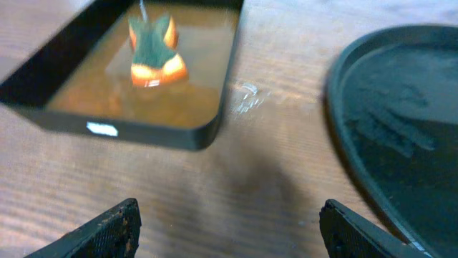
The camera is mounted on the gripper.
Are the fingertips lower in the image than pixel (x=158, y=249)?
no
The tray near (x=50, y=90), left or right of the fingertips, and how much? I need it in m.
0.183 metres left
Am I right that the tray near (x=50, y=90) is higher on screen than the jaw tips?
yes
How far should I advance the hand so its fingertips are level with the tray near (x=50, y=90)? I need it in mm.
156 millimetres
